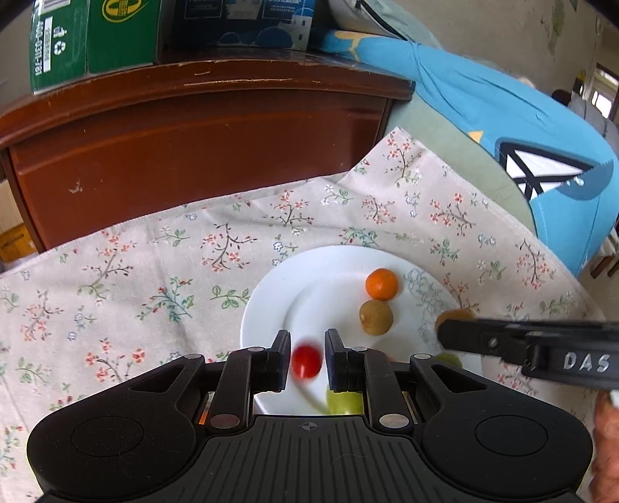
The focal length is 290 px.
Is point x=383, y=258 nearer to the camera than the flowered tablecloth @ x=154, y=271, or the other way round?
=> flowered tablecloth @ x=154, y=271
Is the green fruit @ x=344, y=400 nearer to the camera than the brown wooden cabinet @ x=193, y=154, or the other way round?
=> green fruit
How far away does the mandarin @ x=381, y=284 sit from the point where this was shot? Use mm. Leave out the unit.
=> 239
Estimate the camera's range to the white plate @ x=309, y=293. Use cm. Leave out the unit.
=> 24.4
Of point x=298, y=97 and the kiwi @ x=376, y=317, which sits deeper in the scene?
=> point x=298, y=97
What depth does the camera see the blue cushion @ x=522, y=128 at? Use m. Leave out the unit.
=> 0.214
